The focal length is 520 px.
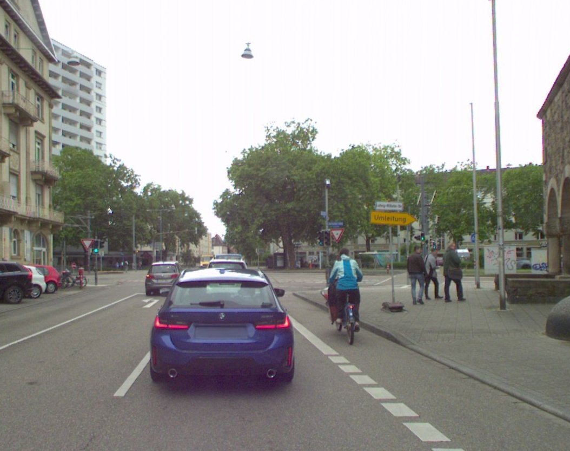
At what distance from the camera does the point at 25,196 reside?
36393 mm

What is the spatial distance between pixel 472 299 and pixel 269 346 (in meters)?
12.9

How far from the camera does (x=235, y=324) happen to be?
19.1 feet

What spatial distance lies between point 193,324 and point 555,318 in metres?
6.88

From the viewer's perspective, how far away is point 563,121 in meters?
17.7

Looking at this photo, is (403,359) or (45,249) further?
(45,249)

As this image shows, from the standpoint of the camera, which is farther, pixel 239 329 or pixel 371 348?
pixel 371 348

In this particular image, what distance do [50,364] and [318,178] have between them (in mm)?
61559

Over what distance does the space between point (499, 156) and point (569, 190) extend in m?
4.96

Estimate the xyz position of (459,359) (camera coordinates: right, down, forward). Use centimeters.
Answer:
(255, 200, 815)

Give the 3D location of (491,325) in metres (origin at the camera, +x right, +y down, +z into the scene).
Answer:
(4.04, 2.02, 11.04)

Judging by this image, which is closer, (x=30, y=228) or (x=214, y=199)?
(x=30, y=228)

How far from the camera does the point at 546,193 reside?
21220 mm

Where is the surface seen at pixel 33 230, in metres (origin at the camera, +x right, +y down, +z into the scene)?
(-19.18, 0.37, 37.59)

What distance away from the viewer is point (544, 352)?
8.44m

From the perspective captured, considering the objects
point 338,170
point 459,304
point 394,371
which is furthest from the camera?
point 338,170

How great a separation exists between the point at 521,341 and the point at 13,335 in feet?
33.3

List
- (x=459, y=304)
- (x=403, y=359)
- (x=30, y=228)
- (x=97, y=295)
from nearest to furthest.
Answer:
(x=403, y=359), (x=459, y=304), (x=97, y=295), (x=30, y=228)

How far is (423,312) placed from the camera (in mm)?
13868

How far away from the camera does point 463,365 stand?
25.5ft

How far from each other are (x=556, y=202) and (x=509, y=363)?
1449cm

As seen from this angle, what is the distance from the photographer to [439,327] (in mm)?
10863

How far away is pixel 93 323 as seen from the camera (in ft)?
42.1
